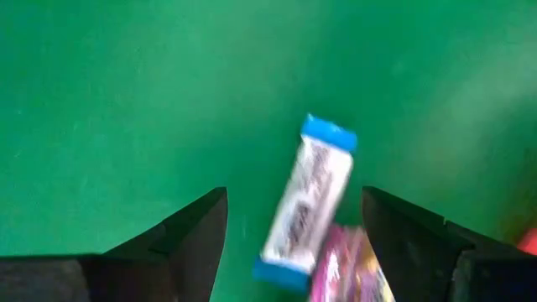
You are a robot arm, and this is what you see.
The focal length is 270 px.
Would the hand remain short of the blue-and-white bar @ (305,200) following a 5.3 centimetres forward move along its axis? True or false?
False
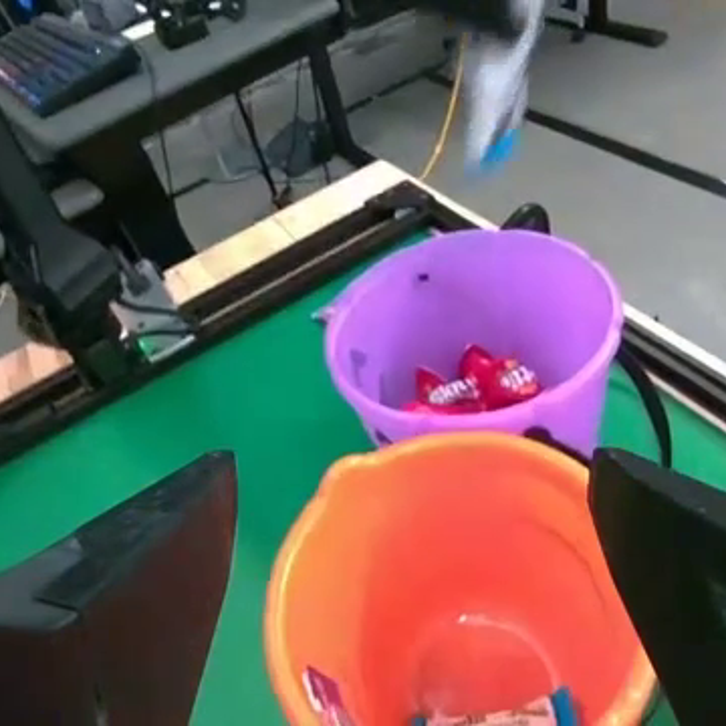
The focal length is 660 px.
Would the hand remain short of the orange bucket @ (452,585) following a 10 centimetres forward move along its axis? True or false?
True
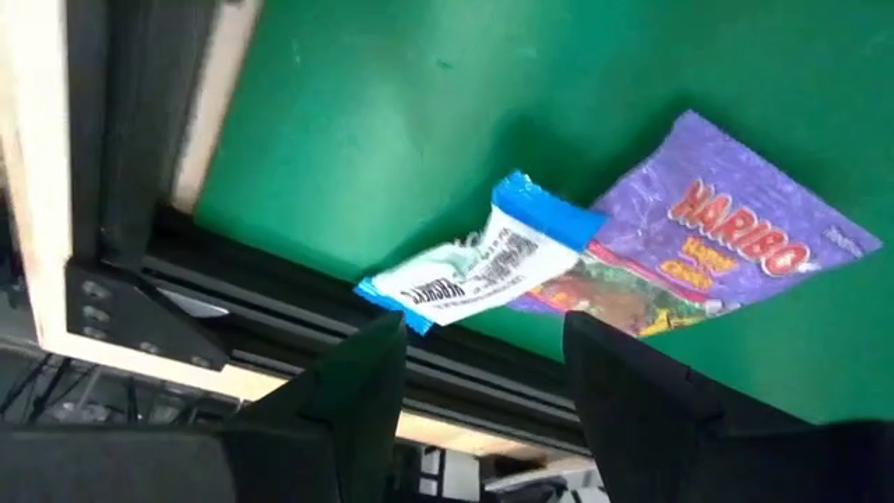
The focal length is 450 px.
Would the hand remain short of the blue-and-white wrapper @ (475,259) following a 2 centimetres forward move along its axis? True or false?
True
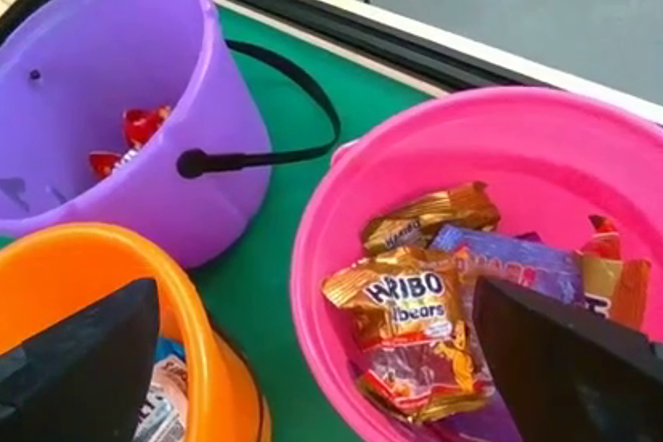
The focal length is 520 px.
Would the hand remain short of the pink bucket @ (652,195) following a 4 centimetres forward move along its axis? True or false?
True
